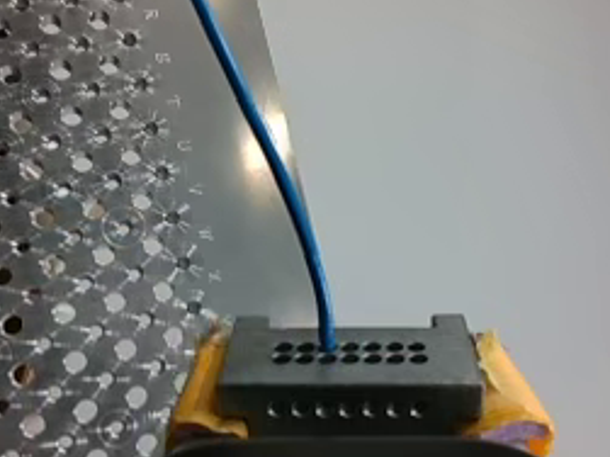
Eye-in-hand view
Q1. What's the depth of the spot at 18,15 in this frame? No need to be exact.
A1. 32 centimetres

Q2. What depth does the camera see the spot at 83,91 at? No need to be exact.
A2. 32 centimetres

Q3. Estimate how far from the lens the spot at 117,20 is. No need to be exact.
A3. 33 centimetres

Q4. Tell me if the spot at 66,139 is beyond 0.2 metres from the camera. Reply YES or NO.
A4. YES

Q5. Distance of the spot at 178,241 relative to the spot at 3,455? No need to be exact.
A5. 11 centimetres

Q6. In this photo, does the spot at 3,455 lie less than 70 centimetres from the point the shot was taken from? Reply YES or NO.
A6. YES

